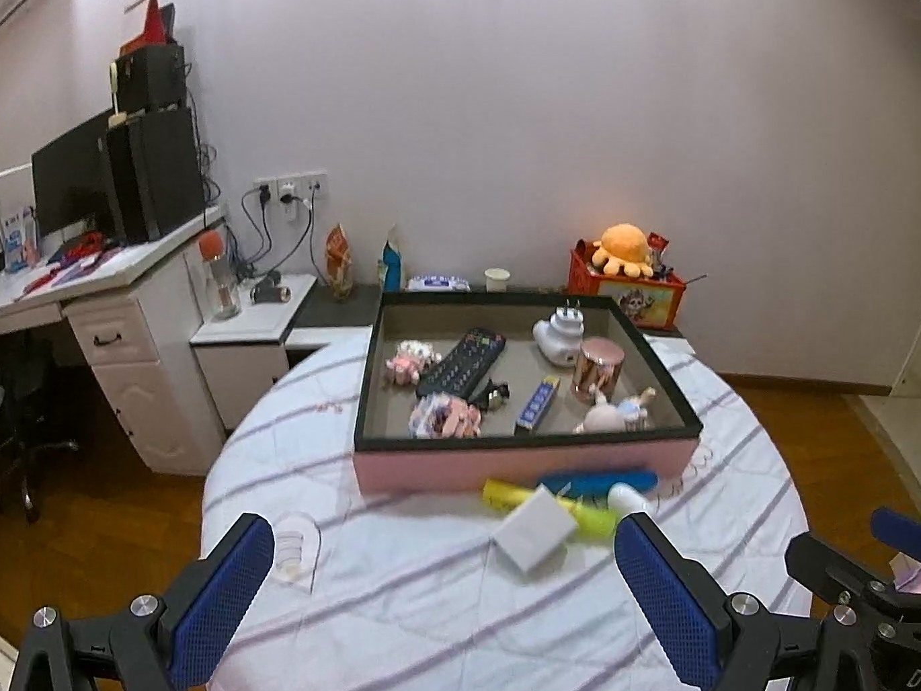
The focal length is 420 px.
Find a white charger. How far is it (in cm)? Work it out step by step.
Location: (538, 526)
Opposite edges: (507, 555), (561, 505)
Apparent size = √((561 - 507)² + (555 - 505)²) = 74 px
Physical size ≈ 5.0 cm
Distance = focal length × physical size / apparent size = 420 × 5.0 / 74 = 28.4 cm
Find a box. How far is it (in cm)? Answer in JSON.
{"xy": [388, 460], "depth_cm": 29.7}
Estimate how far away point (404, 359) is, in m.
0.415
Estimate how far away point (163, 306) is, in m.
0.896
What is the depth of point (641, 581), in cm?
9.0
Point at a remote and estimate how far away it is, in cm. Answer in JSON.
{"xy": [474, 353], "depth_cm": 43.7}
